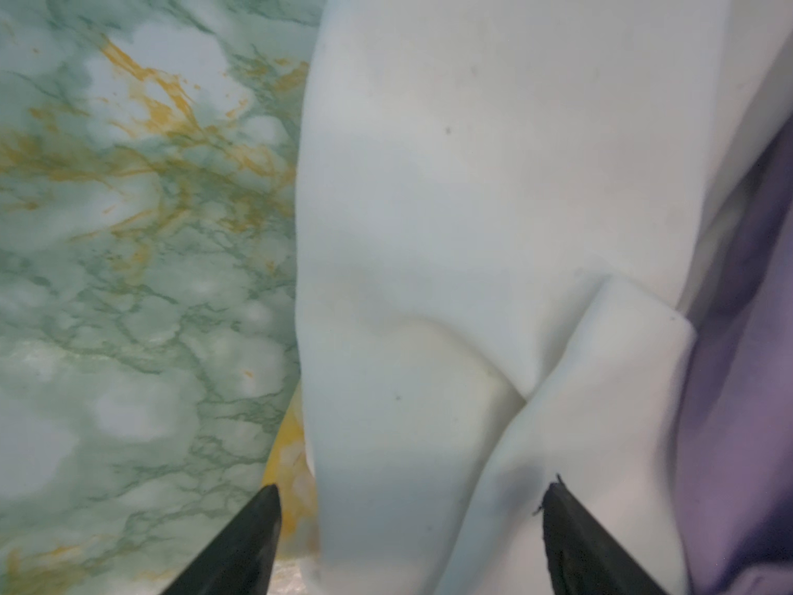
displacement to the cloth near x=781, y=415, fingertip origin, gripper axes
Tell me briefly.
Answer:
10.2 centimeters to the right, 1.9 centimeters up and 1.0 centimeters forward.
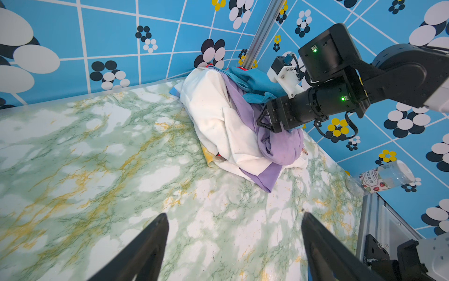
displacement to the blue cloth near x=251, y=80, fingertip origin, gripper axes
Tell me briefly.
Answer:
5.6 centimeters to the right, 0.5 centimeters up and 39.8 centimeters forward.
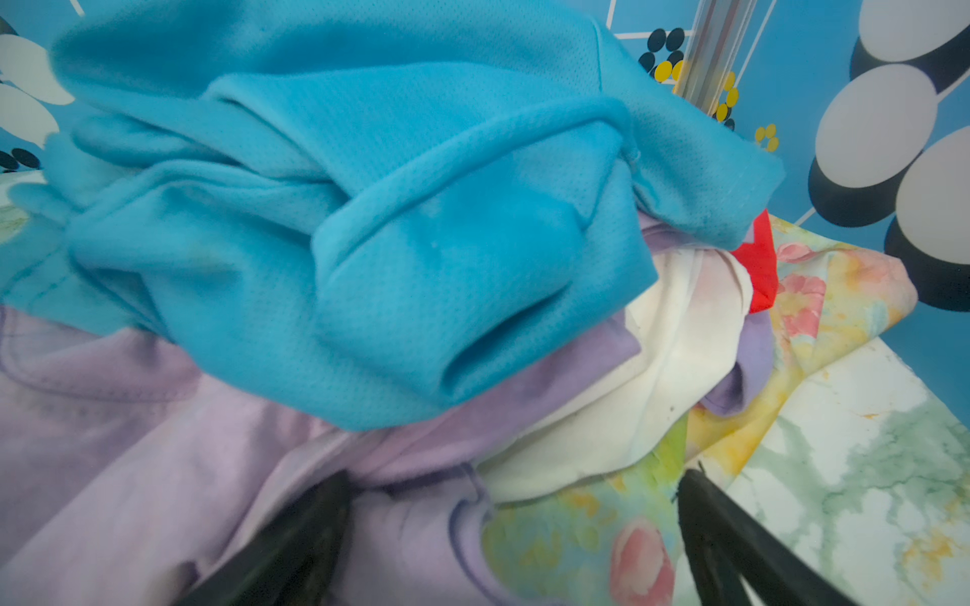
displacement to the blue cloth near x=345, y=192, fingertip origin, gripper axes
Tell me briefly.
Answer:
3.5 centimeters to the left, 7.3 centimeters up and 1.5 centimeters forward.
